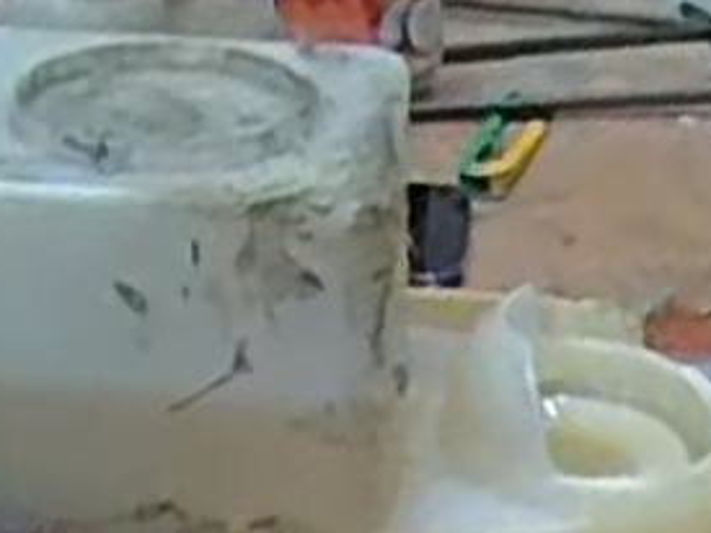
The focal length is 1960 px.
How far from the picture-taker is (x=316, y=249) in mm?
406

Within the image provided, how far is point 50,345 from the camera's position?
41.9cm

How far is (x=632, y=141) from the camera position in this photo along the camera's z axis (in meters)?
0.756

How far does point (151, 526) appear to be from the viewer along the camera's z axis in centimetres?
44.1

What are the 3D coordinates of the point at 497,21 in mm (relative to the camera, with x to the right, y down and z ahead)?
(62, -106, 844)

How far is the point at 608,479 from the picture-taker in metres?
0.449

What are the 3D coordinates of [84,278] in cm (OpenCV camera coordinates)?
(-5.6, 0.2, 41.0)

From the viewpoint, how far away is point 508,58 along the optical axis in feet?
2.695

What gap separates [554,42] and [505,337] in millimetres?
396

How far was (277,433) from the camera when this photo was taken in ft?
1.408

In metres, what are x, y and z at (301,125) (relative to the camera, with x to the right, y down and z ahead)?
(-0.012, -0.032, 0.438)

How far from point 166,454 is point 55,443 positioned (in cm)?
2.4

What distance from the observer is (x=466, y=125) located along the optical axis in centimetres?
74.0

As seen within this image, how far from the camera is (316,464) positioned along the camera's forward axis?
1.414 feet
